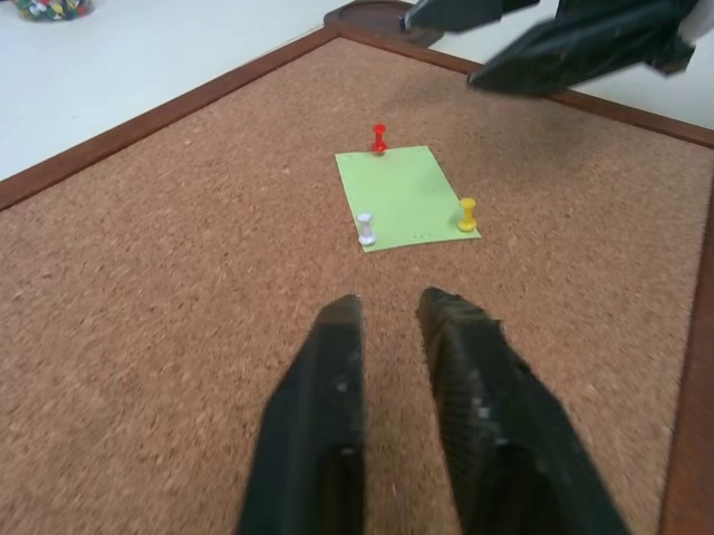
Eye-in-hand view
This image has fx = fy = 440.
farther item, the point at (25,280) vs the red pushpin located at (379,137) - The red pushpin located at (379,137).
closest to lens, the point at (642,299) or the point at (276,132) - The point at (642,299).
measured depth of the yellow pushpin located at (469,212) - 19 centimetres.
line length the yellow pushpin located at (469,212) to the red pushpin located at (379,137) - 7 centimetres.
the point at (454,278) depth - 17 centimetres.
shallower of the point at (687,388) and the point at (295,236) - The point at (687,388).
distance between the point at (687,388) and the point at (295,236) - 15 centimetres.
